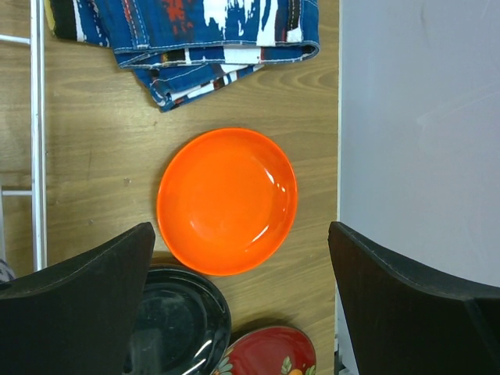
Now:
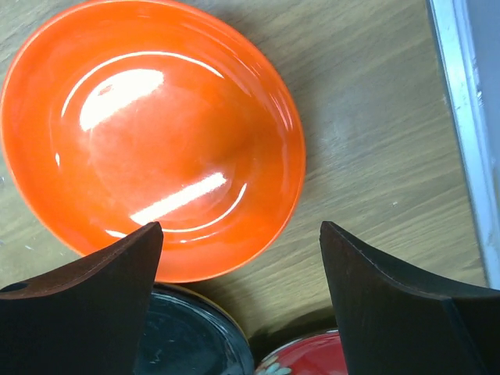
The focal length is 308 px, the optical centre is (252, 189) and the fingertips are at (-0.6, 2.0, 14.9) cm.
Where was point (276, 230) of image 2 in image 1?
[271, 253]
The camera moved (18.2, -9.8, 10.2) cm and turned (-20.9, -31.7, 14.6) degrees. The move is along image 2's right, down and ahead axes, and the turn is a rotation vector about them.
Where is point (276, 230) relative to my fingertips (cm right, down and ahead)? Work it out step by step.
Match in image 1: (271, 253)
Lens distortion: small
Corrected for the turn = (271, 253) rotated by (20.9, 31.7, -14.6) degrees = (473, 104)
Parallax in x = 473 − 276 = 197 px
Pixels from centre = 473 − 252 = 221 px
Depth = (focal length × move right − pixels from centre × move ahead) ÷ parallax = (308 × 18.2 − 221 × 10.2) ÷ 197 = (5605.6 − 2254.2) ÷ 197 = 3351.4 ÷ 197 = 17.0 cm
Right of the camera = (x − centre x) × depth ÷ focal length = (276 − 252) × 17.0 ÷ 308 = 1.3 cm
Down from the camera = (y − centre y) × depth ÷ focal length = (230 − 189) × 17.0 ÷ 308 = 2.3 cm
Offset = (right, down, depth) − fingertips = (1.3, 2.3, 17.0) − (-0.6, 2.0, 14.9) = (1.9, 0.3, 2.1) cm
Would closing now pinch that exact spot? no
